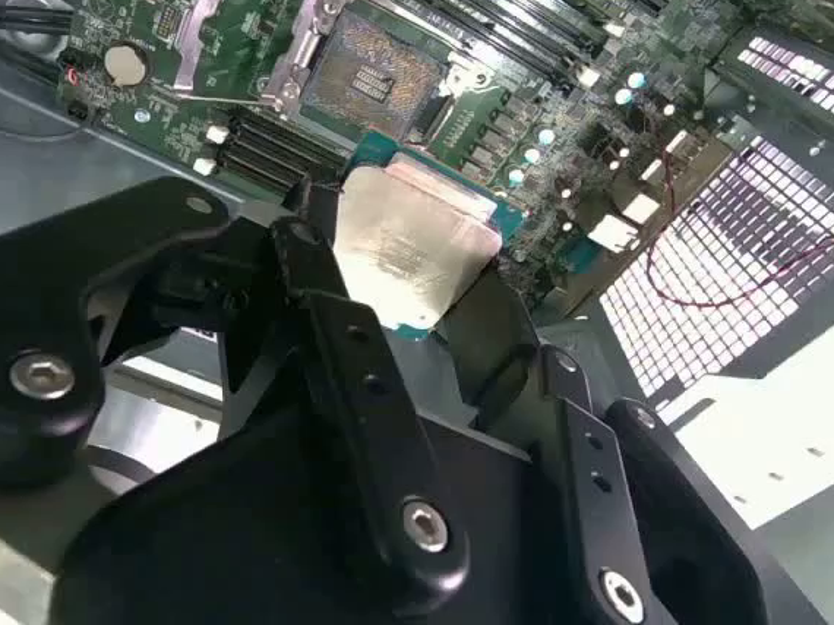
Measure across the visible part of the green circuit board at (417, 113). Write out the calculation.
True span ~ 32.2 cm
Edges: (76, 113), (701, 113)
Span in pixels = 701 - 76 = 625 px
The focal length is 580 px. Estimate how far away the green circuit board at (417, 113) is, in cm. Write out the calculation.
Distance from the camera = focal length * true span / span in pixels = 580 * 32.2 / 625 = 29.9 cm
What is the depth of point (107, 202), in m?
0.090
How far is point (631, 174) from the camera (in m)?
0.312
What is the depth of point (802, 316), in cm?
21.1
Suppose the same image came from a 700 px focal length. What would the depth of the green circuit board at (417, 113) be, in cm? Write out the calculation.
Distance from the camera = focal length * true span / span in pixels = 700 * 32.2 / 625 = 36.1 cm
